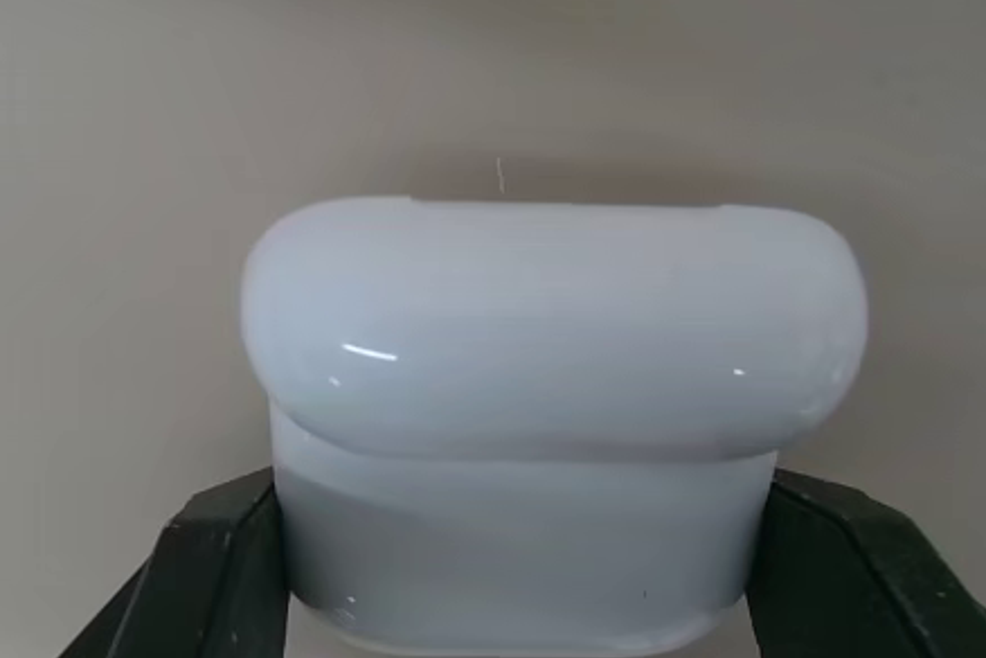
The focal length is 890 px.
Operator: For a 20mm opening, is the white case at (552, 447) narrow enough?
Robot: nope
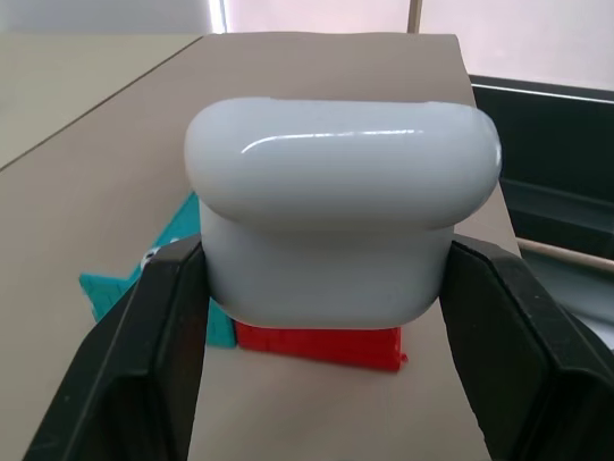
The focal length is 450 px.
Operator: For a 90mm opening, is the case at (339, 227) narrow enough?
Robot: yep
